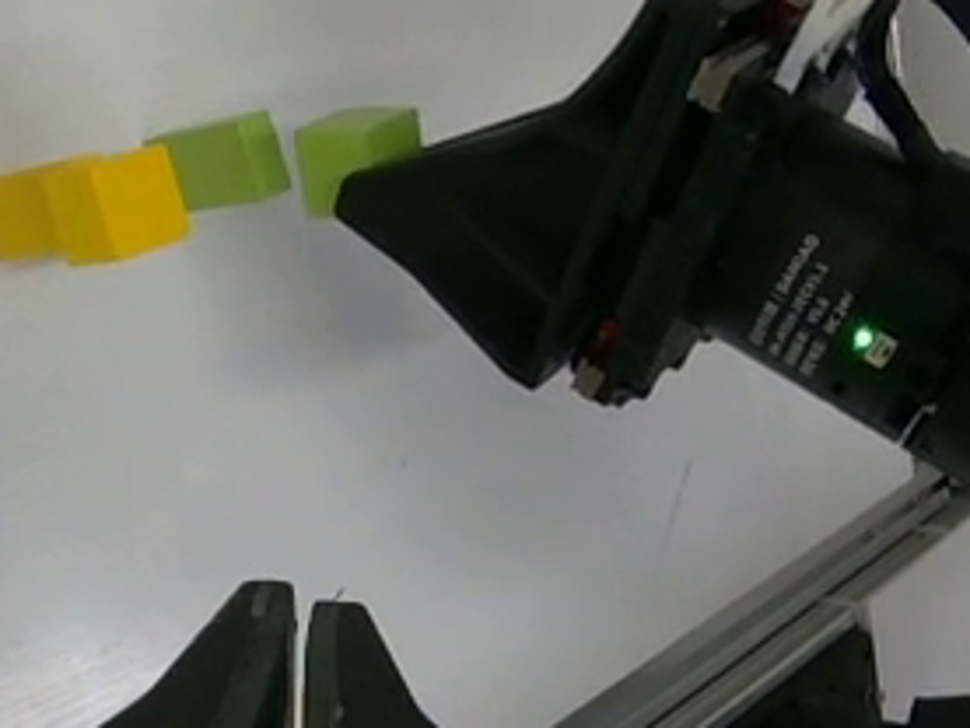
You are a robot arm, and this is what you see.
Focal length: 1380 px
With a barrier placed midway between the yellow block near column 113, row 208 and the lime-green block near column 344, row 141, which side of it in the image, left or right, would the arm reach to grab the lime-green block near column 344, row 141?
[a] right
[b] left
[a] right

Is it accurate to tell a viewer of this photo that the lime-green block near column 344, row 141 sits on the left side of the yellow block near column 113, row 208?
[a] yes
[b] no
[b] no

